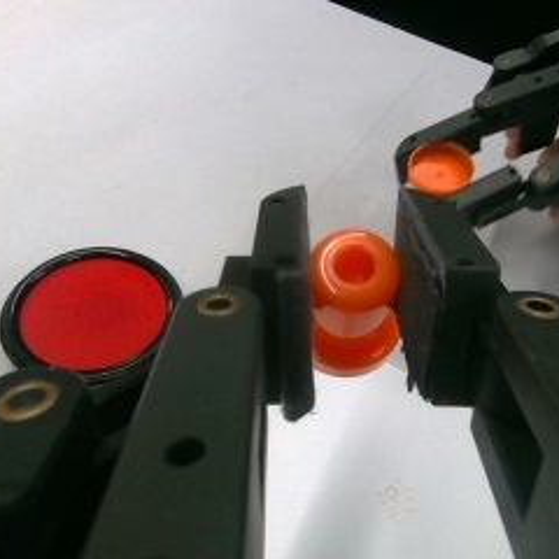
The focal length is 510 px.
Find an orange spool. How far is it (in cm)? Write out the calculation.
Location: (352, 259)
Edges: (356, 229), (356, 373)
Span in pixels = 373 − 229 = 144 px
True span ≈ 3.1 cm
Depth = focal length × true span ÷ span in pixels = 510 × 3.1 ÷ 144 = 11.0 cm
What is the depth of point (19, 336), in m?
0.188
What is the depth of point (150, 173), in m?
0.278
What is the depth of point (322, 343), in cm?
10.9
